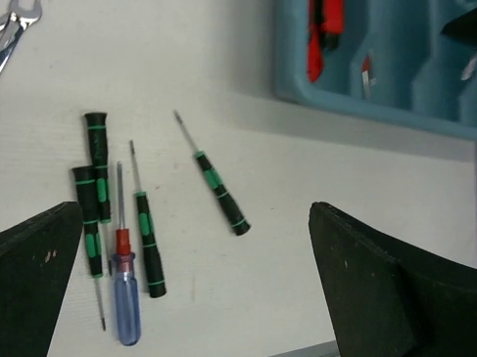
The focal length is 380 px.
Q1. Where does the blue-handled screwdriver @ (125, 294) sit laterally compared with the fingertips, in inches?
A1. 2.7in left

Q2. How far in the gripper's pointing direction does the blue-handled screwdriver @ (125, 294) lie beyond the fingertips, in inches?
A2. Around 1.7in

